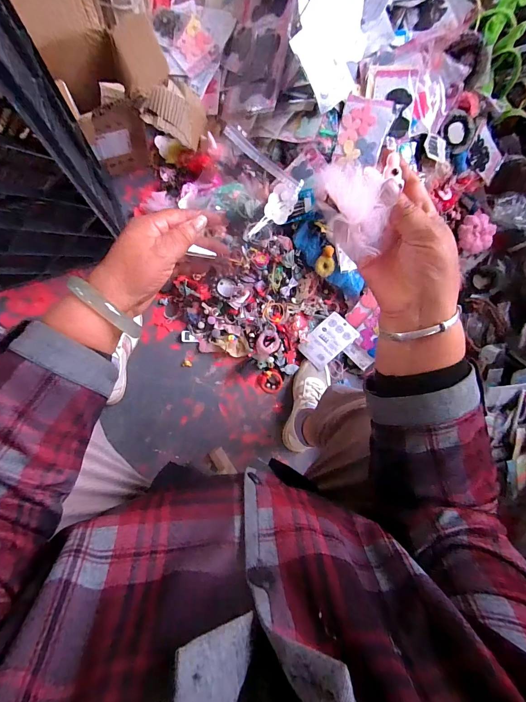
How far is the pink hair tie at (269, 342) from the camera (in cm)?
77.6
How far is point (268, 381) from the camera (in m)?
0.798
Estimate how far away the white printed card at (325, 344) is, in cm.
80.6
